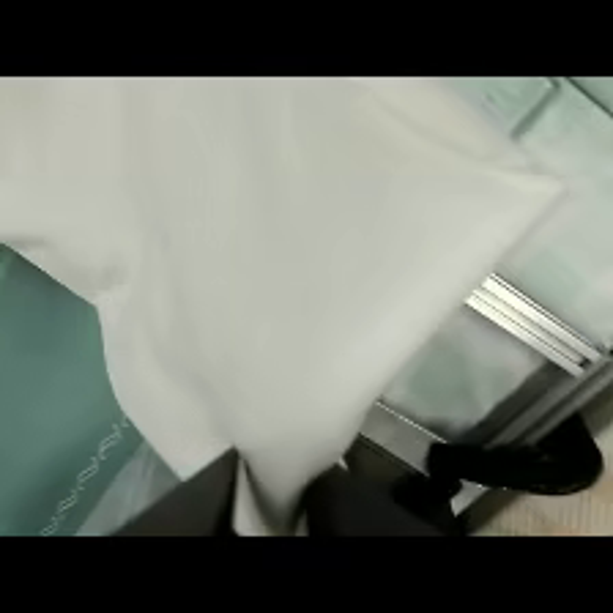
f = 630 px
- Range to the spot at pixel (504, 327)?
a. 43.3 cm
b. 30.9 cm
- a
- At what distance from the camera does the spot at pixel (521, 99) appear?
a. 66.6 cm
b. 10.5 cm
c. 19.4 cm
d. 35.9 cm
- d
- Please tell me whether the spot at pixel (554, 269) or the spot at pixel (105, 477) is farther from the camera.
a. the spot at pixel (554, 269)
b. the spot at pixel (105, 477)
- b
